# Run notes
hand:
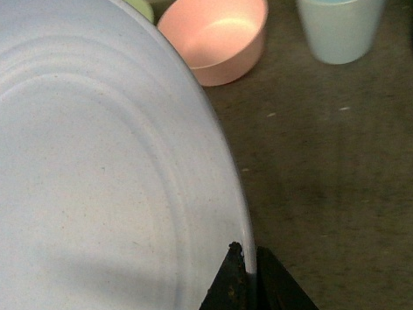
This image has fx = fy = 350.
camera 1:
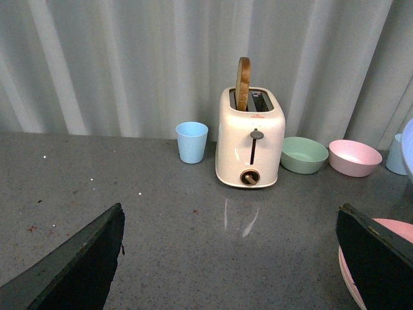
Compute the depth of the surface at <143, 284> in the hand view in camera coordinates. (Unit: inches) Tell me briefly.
4.9 inches from the camera.
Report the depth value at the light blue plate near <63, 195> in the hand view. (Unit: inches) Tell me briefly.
Depth: 5.5 inches.
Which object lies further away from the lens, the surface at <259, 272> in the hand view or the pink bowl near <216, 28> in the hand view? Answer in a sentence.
The pink bowl near <216, 28> in the hand view is more distant.
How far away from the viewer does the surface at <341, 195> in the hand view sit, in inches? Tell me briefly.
Around 11.0 inches.
